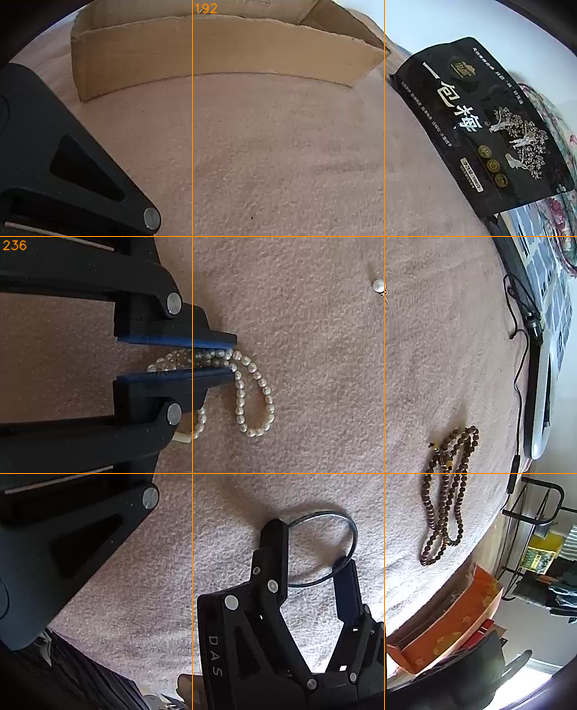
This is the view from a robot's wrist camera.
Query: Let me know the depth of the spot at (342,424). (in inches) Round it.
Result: 6 inches
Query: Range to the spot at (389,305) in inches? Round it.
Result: 7 inches
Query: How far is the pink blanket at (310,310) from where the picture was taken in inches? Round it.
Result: 6 inches
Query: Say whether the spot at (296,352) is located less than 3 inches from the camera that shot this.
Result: no
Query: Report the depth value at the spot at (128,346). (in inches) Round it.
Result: 4 inches
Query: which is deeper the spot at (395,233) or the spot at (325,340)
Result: the spot at (395,233)
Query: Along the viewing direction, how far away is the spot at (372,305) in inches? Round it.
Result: 6 inches
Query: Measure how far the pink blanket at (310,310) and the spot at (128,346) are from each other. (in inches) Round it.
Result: 4 inches
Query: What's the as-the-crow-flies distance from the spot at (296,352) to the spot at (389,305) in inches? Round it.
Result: 3 inches
